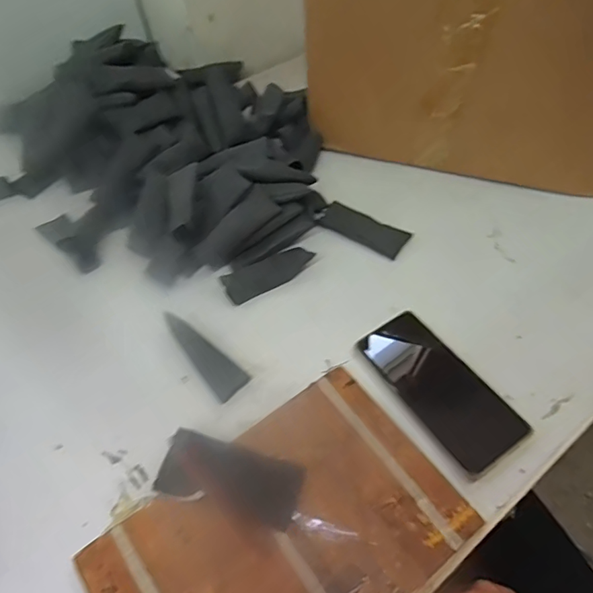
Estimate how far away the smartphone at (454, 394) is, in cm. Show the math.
Edge pixels: (380, 326), (503, 455)
Physical span parallel to the image plane ≈ 16.6 cm
Span in pixels = √((503 - 380)² + (455 - 326)²) = 178 px
Focal length ≈ 480 px
Depth = focal length · physical span / span in pixels = 480 · 16.6 / 178 = 44.8 cm
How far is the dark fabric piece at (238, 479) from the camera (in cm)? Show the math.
Edge pixels: (164, 459), (298, 502)
Physical span parallel to the image plane ≈ 11.7 cm
Span in pixels = √((298 - 164)² + (502 - 459)²) = 141 px
Depth = focal length · physical span / span in pixels = 480 · 11.7 / 141 = 39.8 cm
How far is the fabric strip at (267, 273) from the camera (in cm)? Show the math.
Edge pixels: (226, 293), (312, 252)
Physical span parallel to the image plane ≈ 10.7 cm
Span in pixels = √((312 - 226)² + (293 - 252)²) = 95 px
Depth = focal length · physical span / span in pixels = 480 · 10.7 / 95 = 54.1 cm
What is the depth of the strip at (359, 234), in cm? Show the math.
Edge pixels: (323, 209), (402, 247)
Physical span parallel to the image plane ≈ 10.6 cm
Span in pixels = √((402 - 323)² + (247 - 209)²) = 88 px
Depth = focal length · physical span / span in pixels = 480 · 10.6 / 88 = 57.8 cm
